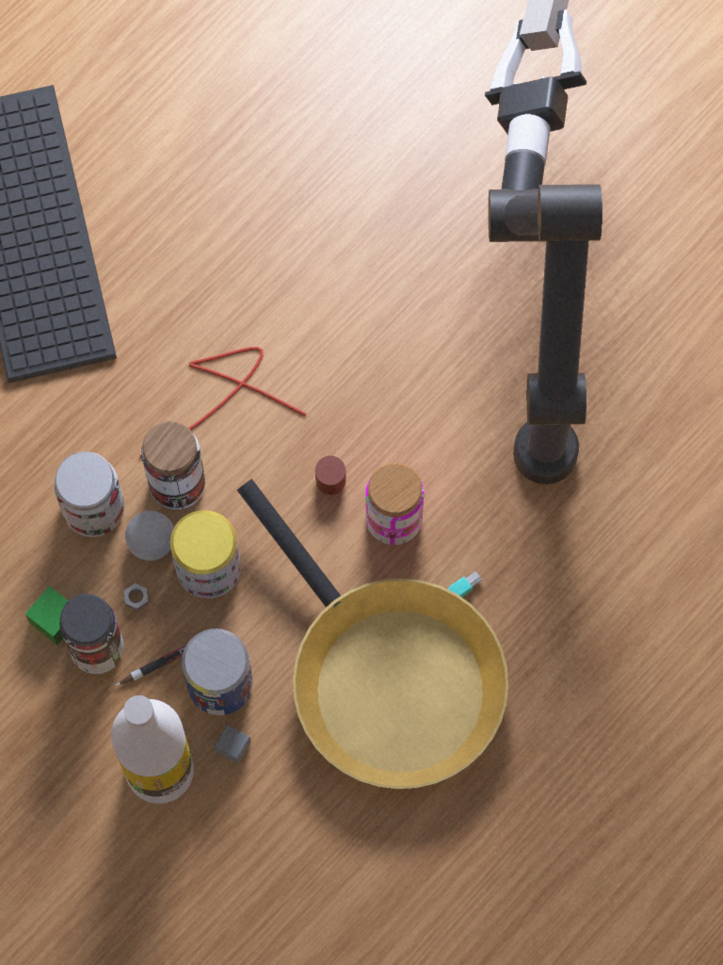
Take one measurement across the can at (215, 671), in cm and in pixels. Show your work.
Physical span: about 7.2 cm
Edge pixels: (186, 679), (250, 663)
Span in the image = sqrt((250 - 186)^2 + (679 - 663)^2) = 66 px
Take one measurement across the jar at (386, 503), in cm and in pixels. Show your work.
Physical span: about 6.4 cm
Edge pixels: (365, 503), (423, 503)
Span in the image = 423 - 365 = 58 px
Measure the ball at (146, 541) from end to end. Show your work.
Physical span: about 5.4 cm
Edge pixels: (144, 558), (152, 511)
Span in the image = sqrt((152 - 144)^2 + (558 - 511)^2) = 48 px
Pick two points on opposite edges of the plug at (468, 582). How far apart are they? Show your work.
Physical span: about 3.4 cm
Edge pixels: (454, 592), (479, 576)
Span in the image = sqrt((479 - 454)^2 + (592 - 576)^2) = 30 px
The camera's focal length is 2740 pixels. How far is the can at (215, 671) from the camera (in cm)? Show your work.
Distance from the camera = focal length * physical span / span in the image = 2740 * 7.2 / 66 = 298.9 cm
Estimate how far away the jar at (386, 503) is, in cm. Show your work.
Distance from the camera = focal length * physical span / span in the image = 2740 * 6.4 / 58 = 302.3 cm
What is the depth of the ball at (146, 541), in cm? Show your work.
Distance from the camera = focal length * physical span / span in the image = 2740 * 5.4 / 48 = 308.3 cm
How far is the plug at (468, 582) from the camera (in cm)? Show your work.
Distance from the camera = focal length * physical span / span in the image = 2740 * 3.4 / 30 = 310.5 cm
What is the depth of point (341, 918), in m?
3.018
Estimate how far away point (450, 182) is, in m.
3.284
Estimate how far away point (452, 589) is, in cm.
311.7
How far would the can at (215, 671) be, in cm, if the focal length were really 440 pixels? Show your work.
Distance from the camera = focal length * physical span / span in the image = 440 * 7.2 / 66 = 48.0 cm
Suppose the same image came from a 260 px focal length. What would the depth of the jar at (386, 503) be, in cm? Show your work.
Distance from the camera = focal length * physical span / span in the image = 260 * 6.4 / 58 = 28.7 cm
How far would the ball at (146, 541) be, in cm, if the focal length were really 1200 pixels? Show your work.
Distance from the camera = focal length * physical span / span in the image = 1200 * 5.4 / 48 = 135.0 cm
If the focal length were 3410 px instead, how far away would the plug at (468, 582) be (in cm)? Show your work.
Distance from the camera = focal length * physical span / span in the image = 3410 * 3.4 / 30 = 386.5 cm
